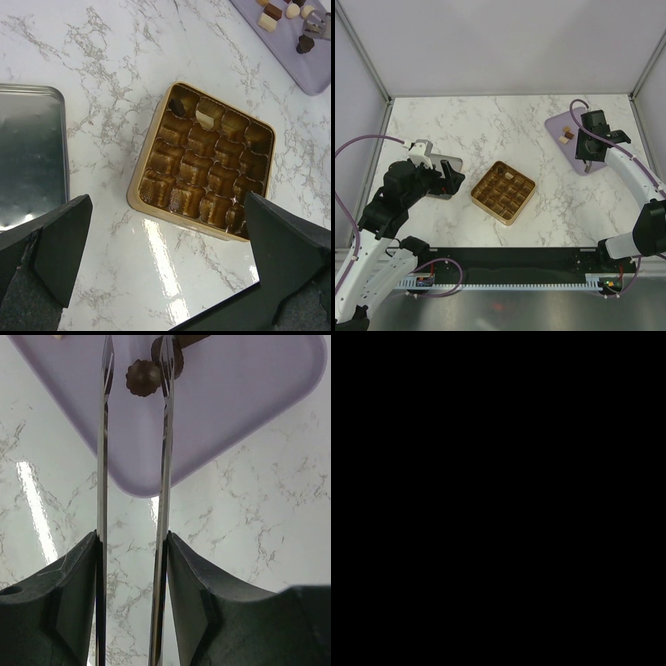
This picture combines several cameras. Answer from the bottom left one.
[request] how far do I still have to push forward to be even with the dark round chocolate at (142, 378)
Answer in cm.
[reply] 14.2 centimeters
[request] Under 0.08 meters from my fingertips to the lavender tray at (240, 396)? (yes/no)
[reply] no
